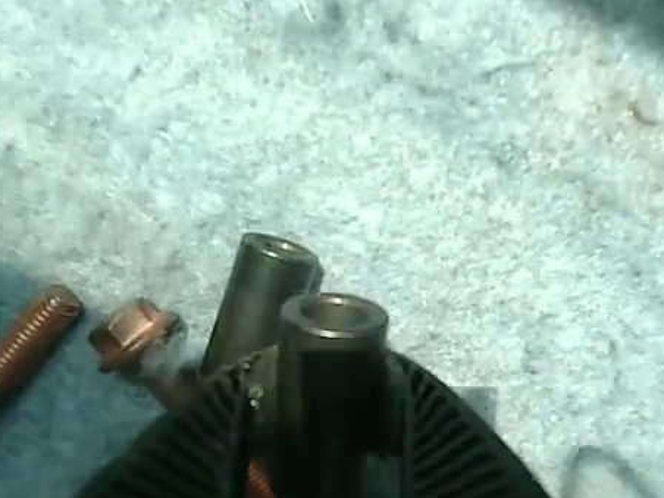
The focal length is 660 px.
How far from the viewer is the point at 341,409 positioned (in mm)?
112

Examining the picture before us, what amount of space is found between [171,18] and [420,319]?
89 mm

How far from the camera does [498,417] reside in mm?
161

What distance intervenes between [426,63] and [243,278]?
62mm

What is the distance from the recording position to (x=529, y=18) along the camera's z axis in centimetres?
14.2

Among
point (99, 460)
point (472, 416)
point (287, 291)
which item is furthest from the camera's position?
point (99, 460)

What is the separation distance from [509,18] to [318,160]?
0.171 feet

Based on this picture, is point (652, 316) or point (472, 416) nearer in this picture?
point (472, 416)

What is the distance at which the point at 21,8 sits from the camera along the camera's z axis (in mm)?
150

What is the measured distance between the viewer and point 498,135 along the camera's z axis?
14.7cm

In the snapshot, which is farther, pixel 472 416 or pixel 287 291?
pixel 287 291

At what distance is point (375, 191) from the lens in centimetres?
15.2

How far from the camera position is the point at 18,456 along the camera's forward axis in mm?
172

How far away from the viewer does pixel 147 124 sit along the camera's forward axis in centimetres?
15.3

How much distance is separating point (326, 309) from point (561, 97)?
0.072 meters

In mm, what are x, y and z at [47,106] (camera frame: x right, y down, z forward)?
(-64, -32, 154)

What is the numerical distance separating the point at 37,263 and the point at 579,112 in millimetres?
131

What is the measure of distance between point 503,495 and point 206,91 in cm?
10.6

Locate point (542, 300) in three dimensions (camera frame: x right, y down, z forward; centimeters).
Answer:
(5.0, 1.2, 15.4)

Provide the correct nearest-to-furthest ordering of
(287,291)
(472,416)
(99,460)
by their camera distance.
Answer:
(472,416) < (287,291) < (99,460)

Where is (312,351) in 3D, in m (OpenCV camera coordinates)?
(-0.003, 0.017, 0.109)

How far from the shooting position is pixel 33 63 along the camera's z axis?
15.2 cm
